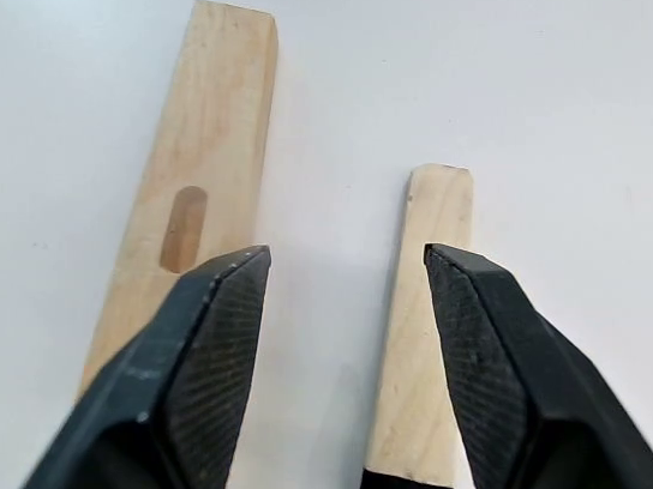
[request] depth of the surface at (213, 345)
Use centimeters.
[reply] ~6.6cm
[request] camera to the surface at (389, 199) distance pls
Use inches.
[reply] ~6.1in
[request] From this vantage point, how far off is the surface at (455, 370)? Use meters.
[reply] ~0.075m
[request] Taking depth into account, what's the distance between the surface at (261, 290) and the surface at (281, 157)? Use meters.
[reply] ~0.083m
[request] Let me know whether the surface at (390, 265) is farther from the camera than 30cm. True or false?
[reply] False
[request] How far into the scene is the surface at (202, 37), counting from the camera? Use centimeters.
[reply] ~16.1cm
